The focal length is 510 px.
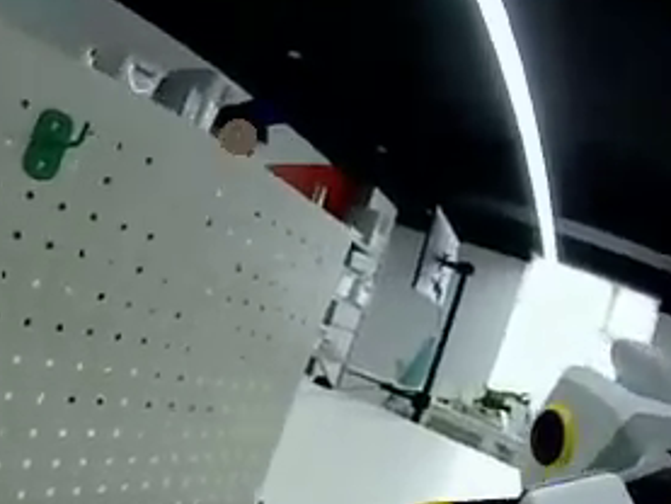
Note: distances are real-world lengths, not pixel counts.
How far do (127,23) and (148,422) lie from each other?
126.90 inches

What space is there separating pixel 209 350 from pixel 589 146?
3.76m

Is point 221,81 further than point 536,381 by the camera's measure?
No

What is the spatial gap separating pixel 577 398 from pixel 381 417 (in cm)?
170.7

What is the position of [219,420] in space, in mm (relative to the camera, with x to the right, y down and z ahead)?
(-110, 160, 462)

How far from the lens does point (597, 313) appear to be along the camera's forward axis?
5064mm

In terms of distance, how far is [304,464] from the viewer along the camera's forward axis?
89.0cm

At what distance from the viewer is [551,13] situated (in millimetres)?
2408

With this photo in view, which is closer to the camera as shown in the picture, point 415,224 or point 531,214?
point 531,214

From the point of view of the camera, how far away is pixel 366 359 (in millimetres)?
5049

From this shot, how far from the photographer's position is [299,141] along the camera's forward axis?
4634 millimetres

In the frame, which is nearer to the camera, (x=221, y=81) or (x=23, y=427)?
(x=23, y=427)

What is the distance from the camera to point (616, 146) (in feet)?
10.88

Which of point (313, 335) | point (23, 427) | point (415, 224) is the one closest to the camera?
point (23, 427)

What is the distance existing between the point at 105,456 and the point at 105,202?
0.20 m

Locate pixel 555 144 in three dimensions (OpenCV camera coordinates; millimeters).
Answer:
(1678, -895, 3620)

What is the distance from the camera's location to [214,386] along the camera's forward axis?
1.466ft

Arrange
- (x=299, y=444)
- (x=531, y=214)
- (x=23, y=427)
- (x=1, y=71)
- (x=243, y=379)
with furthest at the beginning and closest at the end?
(x=531, y=214)
(x=299, y=444)
(x=243, y=379)
(x=23, y=427)
(x=1, y=71)

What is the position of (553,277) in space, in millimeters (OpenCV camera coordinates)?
(2411, 154, 5335)

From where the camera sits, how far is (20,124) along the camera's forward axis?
255 mm

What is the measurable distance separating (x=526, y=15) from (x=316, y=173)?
2.62 m

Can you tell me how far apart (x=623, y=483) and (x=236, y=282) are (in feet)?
1.21

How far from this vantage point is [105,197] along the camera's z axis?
0.32 meters
